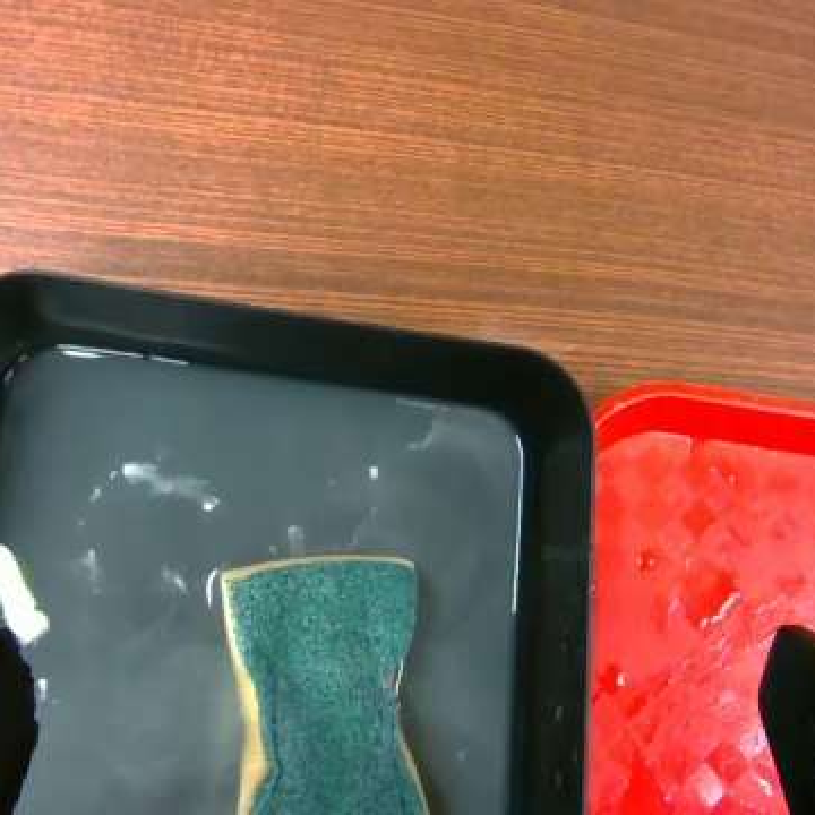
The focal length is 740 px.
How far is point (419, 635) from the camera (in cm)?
23.2
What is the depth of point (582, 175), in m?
0.29
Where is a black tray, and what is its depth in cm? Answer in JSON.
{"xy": [30, 313], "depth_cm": 21.4}
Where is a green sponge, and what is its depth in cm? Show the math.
Location: (318, 610)
Endpoints: (241, 692), (397, 684)
Apparent size = sqrt((397 - 241)^2 + (692 - 684)^2) = 156 px
True size ≈ 4.5 cm
Distance from the camera = focal length * true size / apparent size = 740 * 4.5 / 156 = 21.3 cm
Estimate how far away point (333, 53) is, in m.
0.28
